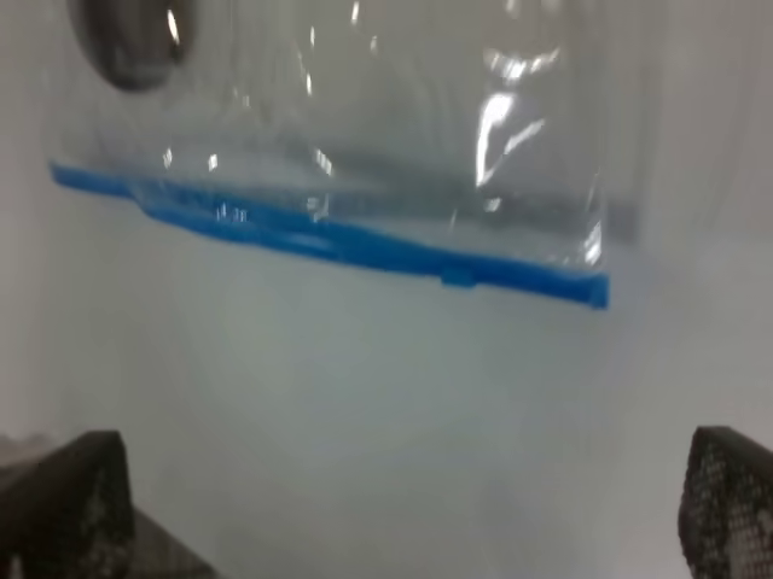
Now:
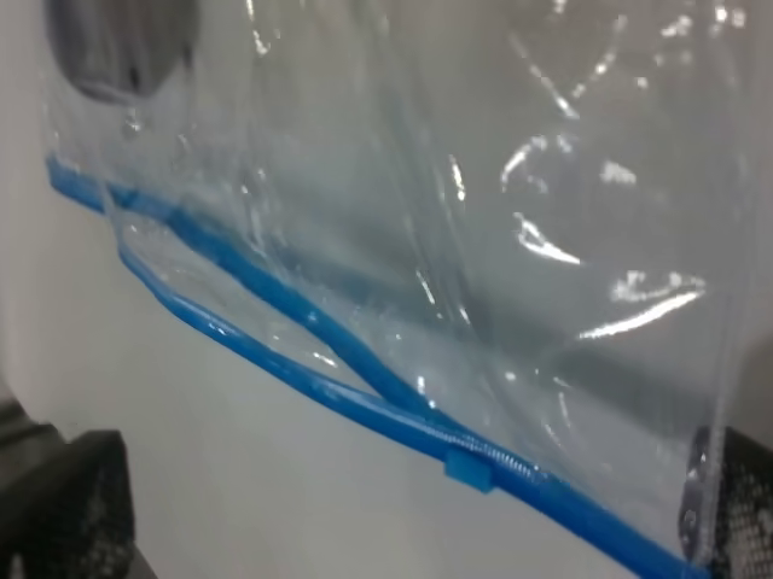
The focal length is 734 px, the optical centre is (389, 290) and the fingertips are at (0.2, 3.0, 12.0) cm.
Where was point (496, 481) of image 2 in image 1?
[477, 277]
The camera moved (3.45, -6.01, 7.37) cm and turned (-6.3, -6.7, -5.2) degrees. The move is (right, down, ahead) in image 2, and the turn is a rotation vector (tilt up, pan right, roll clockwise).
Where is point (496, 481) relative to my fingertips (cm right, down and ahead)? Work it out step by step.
Same point in image 1: (477, 277)
Lens distortion: small
Corrected for the turn = (477, 277) rotated by (6.3, 6.7, 5.2) degrees = (571, 207)
Parallax in y = 207 − 481 = -274 px
Pixels from centre = 207 − 290 = -83 px
Depth = (focal length × move down − pixels from centre × move ahead) / parallax = (734 × (-6.01) − (-83) × 7.37) / (-274) = (-4411.34 − (-611.71)) / (-274) = -3799.63 / (-274) = 13.9 cm
Right of the camera = (x − centre x) × depth / focal length = (496 − 389) × 13.9 / 734 = 2.0 cm
Down from the camera = (y − centre y) × depth / focal length = (481 − 290) × 13.9 / 734 = 3.6 cm
Offset = (right, down, depth) − fingertips = (2.0, 3.6, 13.9) − (0.2, 3.0, 12.0) = (1.8, 0.6, 1.9) cm
If I closed now, would that point be between the fingertips? maybe
